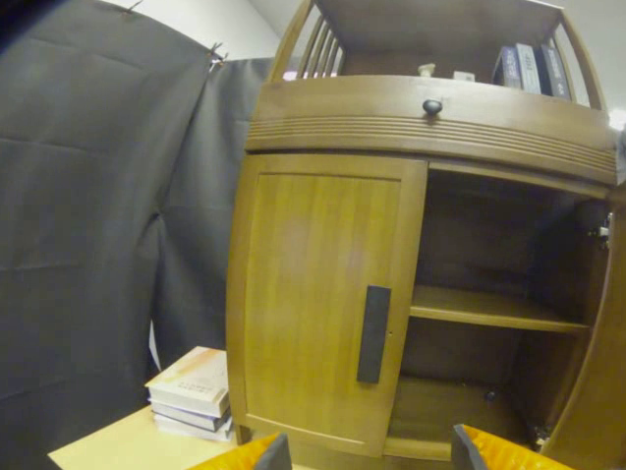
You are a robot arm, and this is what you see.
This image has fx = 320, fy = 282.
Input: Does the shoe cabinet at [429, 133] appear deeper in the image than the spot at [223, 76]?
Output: nope
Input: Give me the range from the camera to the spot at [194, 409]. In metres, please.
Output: 0.522 m
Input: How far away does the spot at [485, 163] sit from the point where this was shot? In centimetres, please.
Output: 38.3 cm
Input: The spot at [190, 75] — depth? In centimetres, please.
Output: 111.7 cm
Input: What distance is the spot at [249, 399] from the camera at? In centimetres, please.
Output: 48.6 cm
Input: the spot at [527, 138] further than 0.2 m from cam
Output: yep
